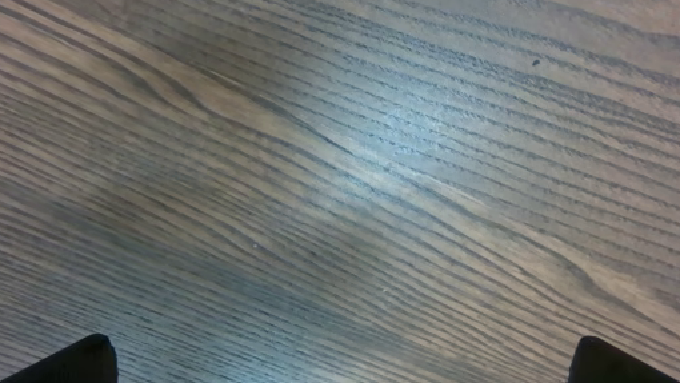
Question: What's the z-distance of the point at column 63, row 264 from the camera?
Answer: 177mm

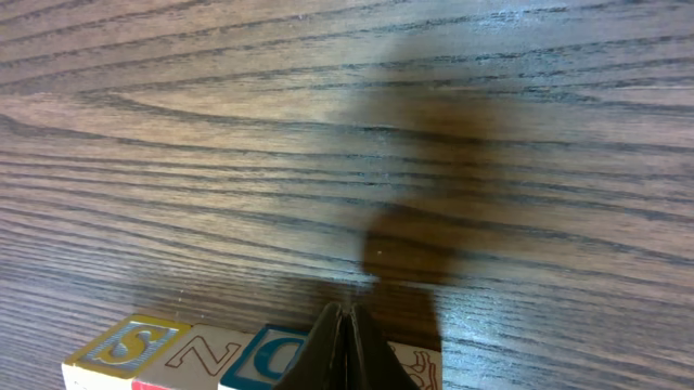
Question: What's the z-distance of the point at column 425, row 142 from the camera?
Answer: 97mm

